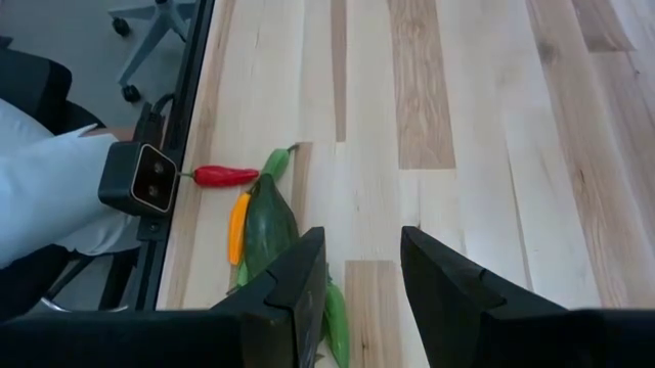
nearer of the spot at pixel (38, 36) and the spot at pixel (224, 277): The spot at pixel (224, 277).
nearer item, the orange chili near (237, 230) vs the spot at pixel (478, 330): The spot at pixel (478, 330).
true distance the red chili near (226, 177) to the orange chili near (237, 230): 49 millimeters.
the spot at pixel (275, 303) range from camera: 60 millimeters.
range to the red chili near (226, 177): 270 millimeters.
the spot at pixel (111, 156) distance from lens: 231 millimeters.
